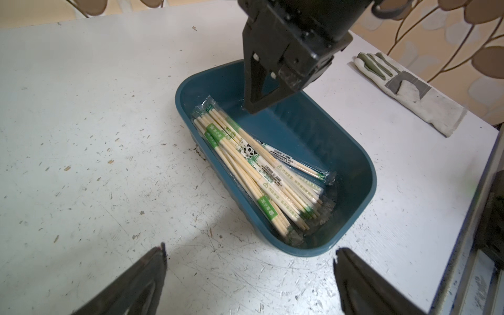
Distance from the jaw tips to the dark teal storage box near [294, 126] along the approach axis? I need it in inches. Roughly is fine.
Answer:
Close to 9 in.
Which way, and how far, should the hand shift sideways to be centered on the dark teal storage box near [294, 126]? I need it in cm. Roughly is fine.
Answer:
Close to 7 cm to the right.
